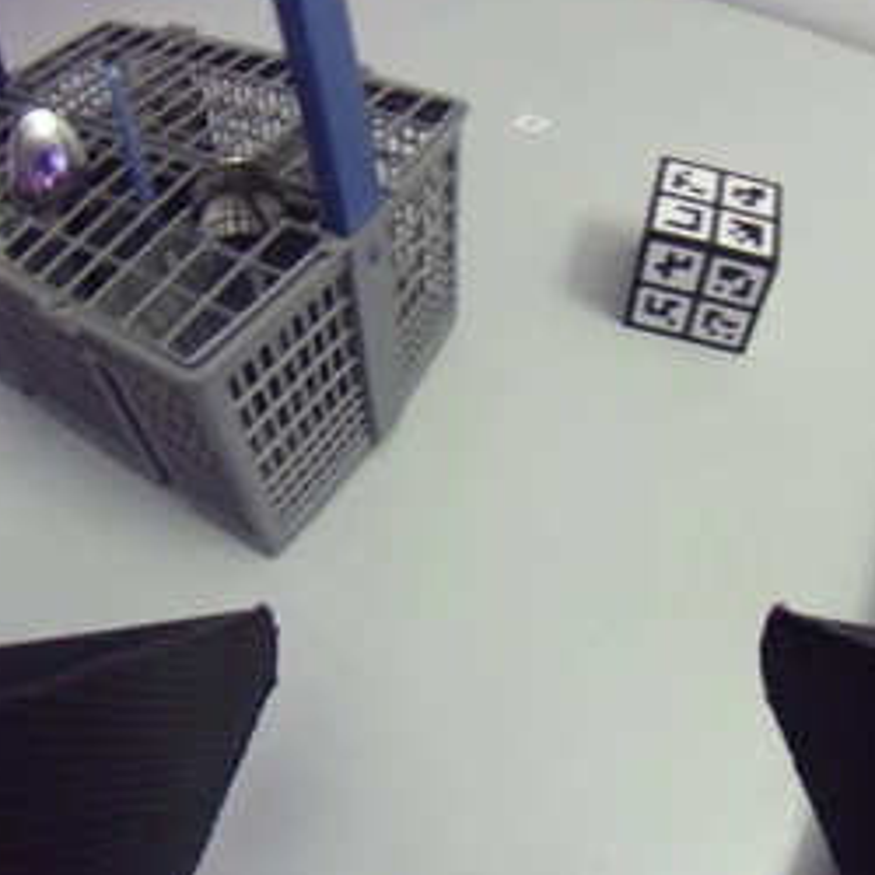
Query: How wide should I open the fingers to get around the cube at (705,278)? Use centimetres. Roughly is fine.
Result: 6
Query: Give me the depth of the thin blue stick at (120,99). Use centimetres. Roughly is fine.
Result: 19
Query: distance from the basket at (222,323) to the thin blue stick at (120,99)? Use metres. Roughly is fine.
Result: 0.07
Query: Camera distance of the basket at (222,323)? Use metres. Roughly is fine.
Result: 0.21
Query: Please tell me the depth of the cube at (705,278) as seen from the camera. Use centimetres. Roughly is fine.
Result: 34
